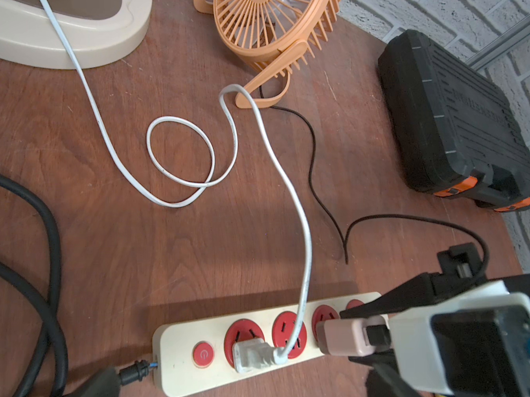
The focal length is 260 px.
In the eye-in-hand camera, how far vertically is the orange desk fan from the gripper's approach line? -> 14.1 cm up
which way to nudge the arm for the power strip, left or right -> left
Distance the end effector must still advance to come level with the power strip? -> 6.0 cm
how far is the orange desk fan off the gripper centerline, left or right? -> 2.5 cm to the right
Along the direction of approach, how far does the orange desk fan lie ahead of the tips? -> 25.9 cm
